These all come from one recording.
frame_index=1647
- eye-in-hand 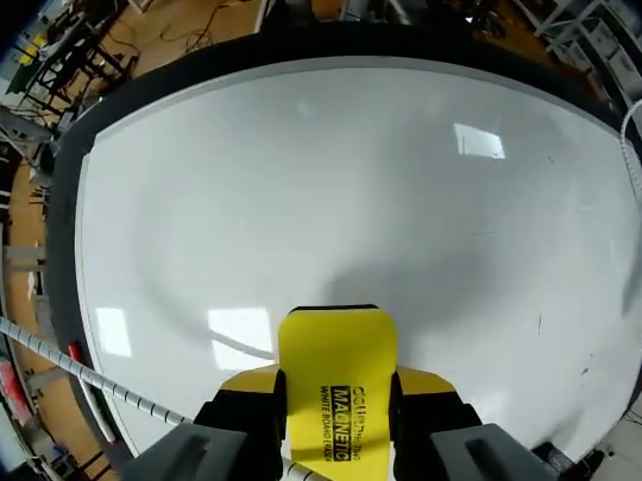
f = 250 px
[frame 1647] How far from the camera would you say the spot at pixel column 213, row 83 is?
0.178 metres.
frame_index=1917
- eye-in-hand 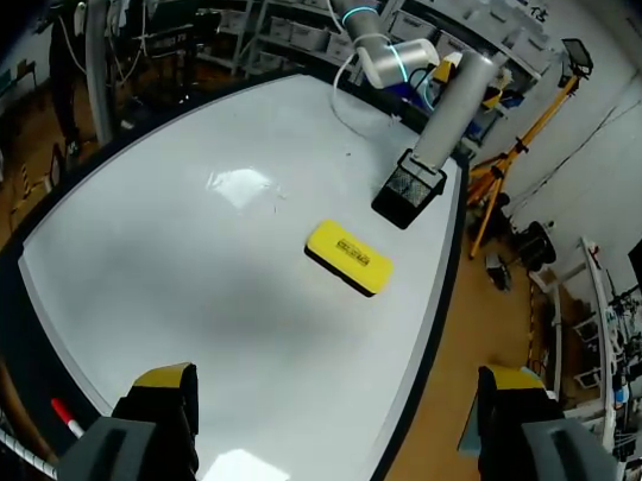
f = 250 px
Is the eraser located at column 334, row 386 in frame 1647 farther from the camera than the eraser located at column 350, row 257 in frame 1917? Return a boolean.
False
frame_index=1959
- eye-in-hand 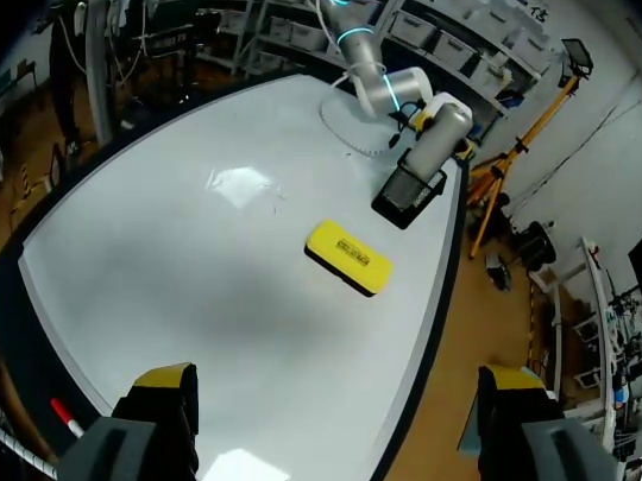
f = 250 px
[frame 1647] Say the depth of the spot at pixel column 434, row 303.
0.155 metres.
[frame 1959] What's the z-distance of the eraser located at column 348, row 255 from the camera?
0.307 metres.
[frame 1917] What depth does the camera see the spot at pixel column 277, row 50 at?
1.936 metres.
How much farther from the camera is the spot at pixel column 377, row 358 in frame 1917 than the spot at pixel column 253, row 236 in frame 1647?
0.102 metres.
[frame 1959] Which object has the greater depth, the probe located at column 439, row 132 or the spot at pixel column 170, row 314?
The probe located at column 439, row 132.
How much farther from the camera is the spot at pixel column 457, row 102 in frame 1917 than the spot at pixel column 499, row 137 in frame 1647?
0.080 metres.
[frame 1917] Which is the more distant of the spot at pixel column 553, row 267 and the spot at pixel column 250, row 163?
The spot at pixel column 553, row 267.
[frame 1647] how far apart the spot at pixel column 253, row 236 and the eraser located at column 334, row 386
0.111 metres.
